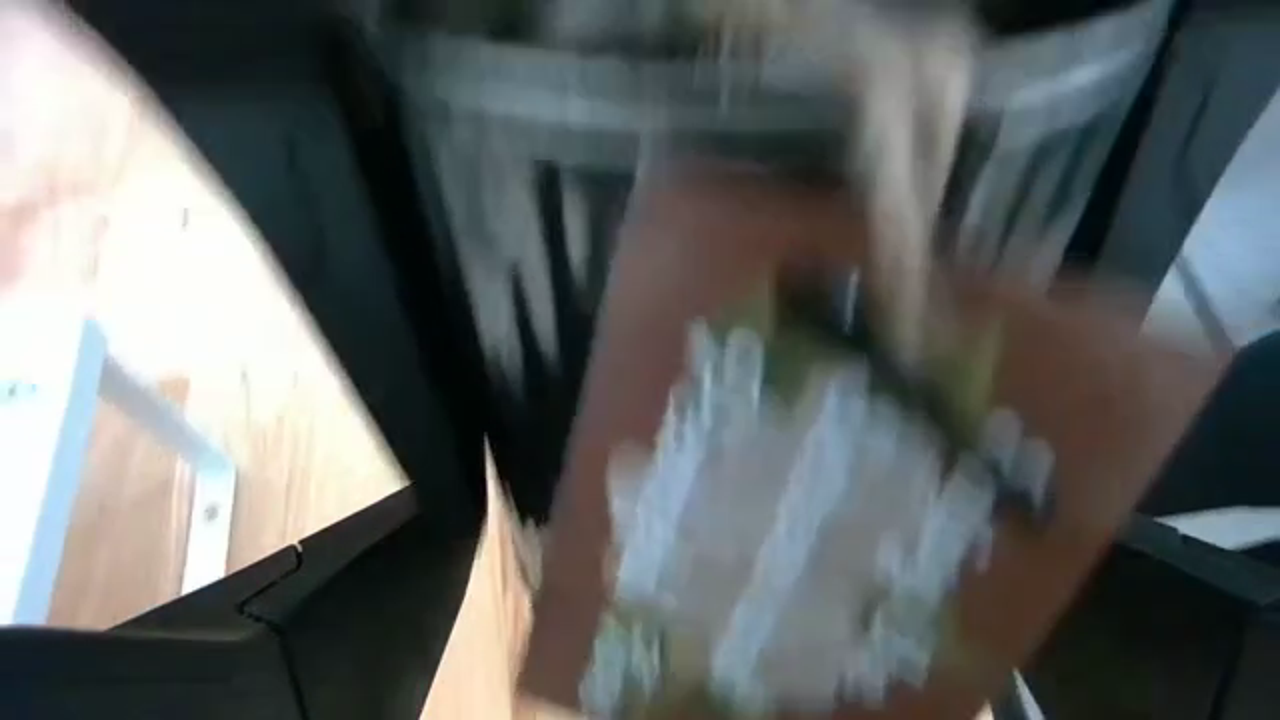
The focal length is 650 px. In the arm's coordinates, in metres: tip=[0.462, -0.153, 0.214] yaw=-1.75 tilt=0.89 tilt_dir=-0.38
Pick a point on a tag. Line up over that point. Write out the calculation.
Tag: pixel (801, 461)
Going straight down, the gripper lands at: (704, 480)
Offset right in the image ≈ -0.007 m (as if seen from straight overhead; perspective puts the point's pixel right of the landing spot)
Offset up in the image ≈ -0.016 m (as if seen from straight overhead; perspective puts the point's pixel above the landing spot)
Image right, in the arm's axes = (cos(yaw), sin(yaw)) = (cos(-1.75), sin(-1.75)) = (-0.178, -0.984)
Image up, in the arm's axes = (-sin(yaw), cos(yaw)) = (0.984, -0.178)
Move = offset right · image right + offset up · image up = -0.007 · (-0.178, -0.984) + (-0.016) · (0.984, -0.178) = (-0.014, 0.010) m
Goal = tip + move = (0.462, -0.153) + (-0.014, 0.010) = (0.448, -0.143) m
Length of the move = √((-0.014)² + 0.010²) = 0.017 m
Already lined up (within 0.02 m)? 0.017 < 0.02, so yes
